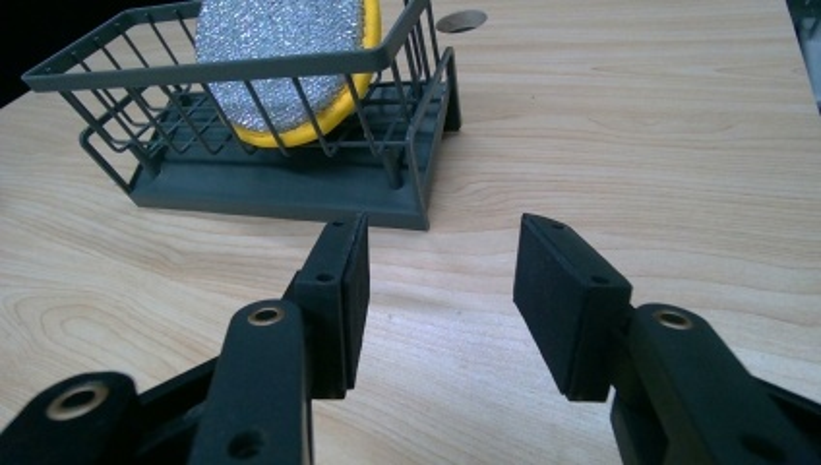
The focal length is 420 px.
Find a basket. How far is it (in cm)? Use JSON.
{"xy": [126, 74], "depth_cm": 21.2}
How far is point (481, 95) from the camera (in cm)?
31.2
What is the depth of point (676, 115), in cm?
25.3
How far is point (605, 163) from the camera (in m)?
0.240
